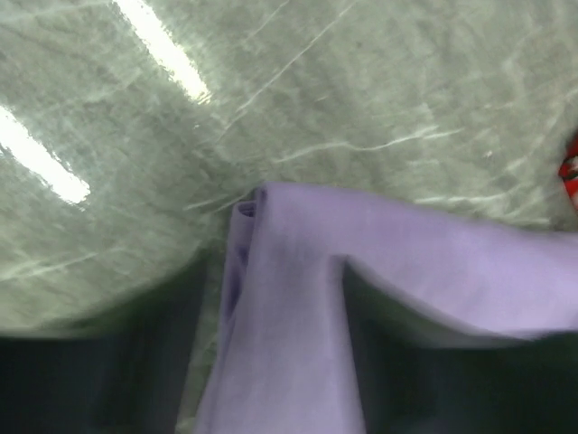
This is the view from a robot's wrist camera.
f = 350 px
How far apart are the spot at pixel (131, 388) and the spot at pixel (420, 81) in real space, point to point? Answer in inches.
8.5 inches
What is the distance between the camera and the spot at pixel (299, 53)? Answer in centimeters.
18.4 centimeters
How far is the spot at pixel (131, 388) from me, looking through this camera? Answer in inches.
2.6 inches
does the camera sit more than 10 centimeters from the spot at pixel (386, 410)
no
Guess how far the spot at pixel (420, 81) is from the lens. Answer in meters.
0.212 meters
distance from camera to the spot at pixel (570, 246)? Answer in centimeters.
29.9 centimeters
